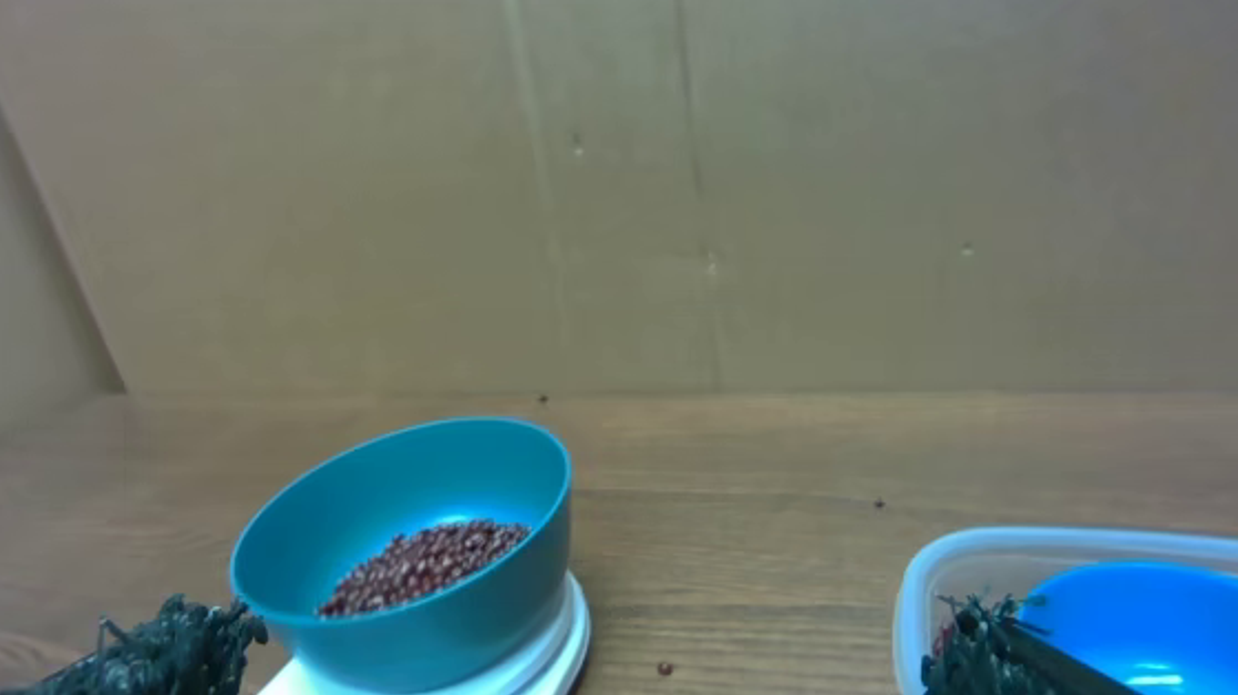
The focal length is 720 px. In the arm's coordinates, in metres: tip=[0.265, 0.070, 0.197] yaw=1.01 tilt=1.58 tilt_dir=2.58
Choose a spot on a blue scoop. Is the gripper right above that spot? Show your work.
Blue scoop: pixel (1194, 636)
Going straight down, the gripper lands: below the image
Gap right in the image ≈ 0.195 m
Gap up in the image ≈ 0.130 m
Image right, in the arm's axes = (cos(yaw), sin(yaw)) = (cos(1.01), sin(1.01)) = (0.532, 0.847)
Image up, in the arm's axes = (-sin(yaw), cos(yaw)) = (-0.847, 0.532)
Move = gap right · image right + gap up · image up = 0.195 · (0.532, 0.847) + 0.130 · (-0.847, 0.532) = (-0.006, 0.234) m
Goal = tip + move = (0.265, 0.070) + (-0.006, 0.234) = (0.259, 0.304) m
Length of the move = √((-0.006)² + 0.234²) = 0.234 m
Lined up (within 0.02 m)? 0.234 ≥ 0.02, so no
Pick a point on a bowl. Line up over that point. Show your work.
Bowl: pixel (452, 470)
Going straight down, the gripper lands: below the image
Gap right in the image ≈ -0.112 m
Gap up in the image ≈ 0.300 m
Image right, in the arm's axes = (cos(yaw), sin(yaw)) = (cos(1.01), sin(1.01)) = (0.532, 0.847)
Image up, in the arm's axes = (-sin(yaw), cos(yaw)) = (-0.847, 0.532)
Move = gap right · image right + gap up · image up = -0.112 · (0.532, 0.847) + 0.300 · (-0.847, 0.532) = (-0.314, 0.065) m
Goal = tip + move = (0.265, 0.070) + (-0.314, 0.065) = (-0.049, 0.135) m
Length of the move = √((-0.314)² + 0.065²) = 0.321 m
Lined up to begin with (within 0.02 m)? 0.321 ≥ 0.02, so no
